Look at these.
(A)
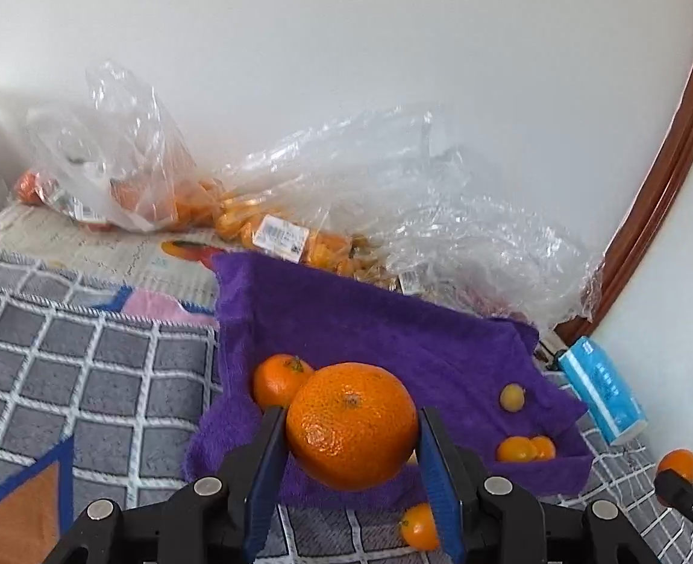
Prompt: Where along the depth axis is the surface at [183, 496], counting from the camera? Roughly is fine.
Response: 7 centimetres.

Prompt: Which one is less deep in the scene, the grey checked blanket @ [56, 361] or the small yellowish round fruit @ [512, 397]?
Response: The grey checked blanket.

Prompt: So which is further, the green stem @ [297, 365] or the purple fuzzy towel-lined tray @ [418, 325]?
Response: The purple fuzzy towel-lined tray.

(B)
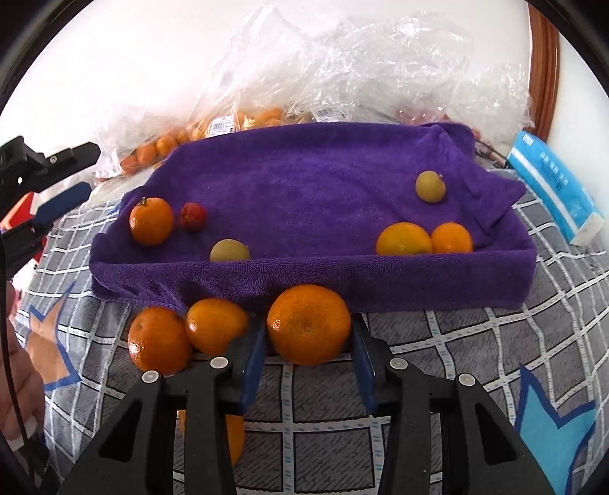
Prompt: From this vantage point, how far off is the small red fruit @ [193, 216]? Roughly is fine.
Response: 17 centimetres.

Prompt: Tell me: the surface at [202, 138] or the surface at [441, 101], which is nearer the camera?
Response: The surface at [441, 101].

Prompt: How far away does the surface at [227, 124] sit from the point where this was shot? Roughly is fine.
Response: 29 centimetres.

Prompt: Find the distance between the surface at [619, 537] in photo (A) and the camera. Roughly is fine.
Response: 5 centimetres.

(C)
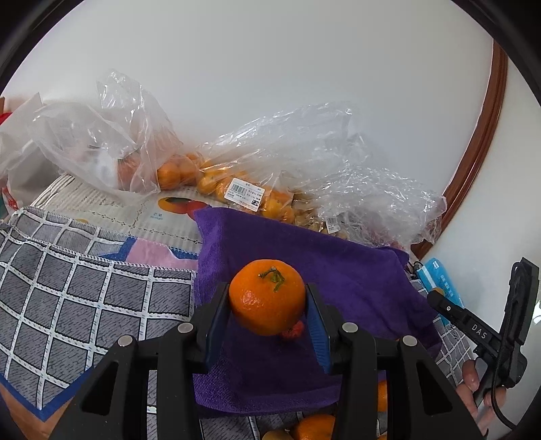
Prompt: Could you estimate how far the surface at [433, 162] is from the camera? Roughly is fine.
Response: 43 centimetres.

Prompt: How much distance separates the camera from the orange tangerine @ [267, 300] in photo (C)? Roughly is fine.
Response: 10 centimetres.

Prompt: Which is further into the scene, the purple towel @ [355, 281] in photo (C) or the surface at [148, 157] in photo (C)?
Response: The purple towel @ [355, 281] in photo (C).

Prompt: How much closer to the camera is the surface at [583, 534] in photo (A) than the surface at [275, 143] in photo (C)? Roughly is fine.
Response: 25 centimetres.

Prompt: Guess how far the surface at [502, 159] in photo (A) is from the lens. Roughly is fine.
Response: 51 centimetres.

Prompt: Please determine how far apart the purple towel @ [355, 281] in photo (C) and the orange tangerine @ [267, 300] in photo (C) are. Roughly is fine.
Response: 23 centimetres.

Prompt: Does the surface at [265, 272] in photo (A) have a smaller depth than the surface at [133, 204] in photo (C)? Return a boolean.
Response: False

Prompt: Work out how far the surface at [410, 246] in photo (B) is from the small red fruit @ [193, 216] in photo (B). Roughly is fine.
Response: 16 centimetres.

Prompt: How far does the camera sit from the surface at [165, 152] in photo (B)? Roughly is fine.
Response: 32 centimetres.

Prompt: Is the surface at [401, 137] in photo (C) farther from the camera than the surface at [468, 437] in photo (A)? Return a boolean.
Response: True

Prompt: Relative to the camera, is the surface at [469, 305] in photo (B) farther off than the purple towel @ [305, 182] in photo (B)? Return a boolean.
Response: False

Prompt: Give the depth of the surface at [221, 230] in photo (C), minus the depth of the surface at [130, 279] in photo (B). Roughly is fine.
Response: 9 centimetres.

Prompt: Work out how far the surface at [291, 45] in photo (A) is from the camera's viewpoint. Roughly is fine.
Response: 38 centimetres.

